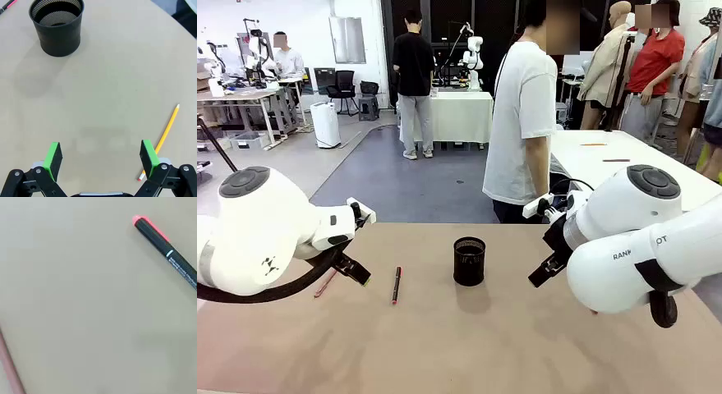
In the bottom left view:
The depth of pixel (x=41, y=311) is 28.2 centimetres.
As the crow flies, the reddish-pink pen at (x=13, y=375) to pixel (x=41, y=311) is 6.7 centimetres.
Comparing the reddish-pink pen at (x=13, y=375) with pixel (x=5, y=238), the object at greater depth is pixel (x=5, y=238).
Looking through the camera, pixel (x=83, y=275) is about 27.8 centimetres away.
Looking through the camera, pixel (x=167, y=246) is about 25.1 centimetres away.
The photo places pixel (x=68, y=380) at a depth of 26.0 centimetres.
From the viewpoint of this photo, pixel (x=151, y=297) is 25.5 centimetres away.
Pixel (x=167, y=246) lies at a distance from pixel (x=83, y=275) of about 8.1 centimetres.
